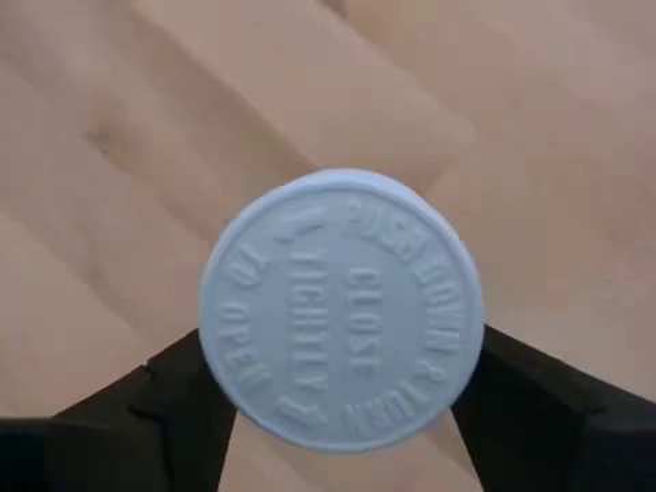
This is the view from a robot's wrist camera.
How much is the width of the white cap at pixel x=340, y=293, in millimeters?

44

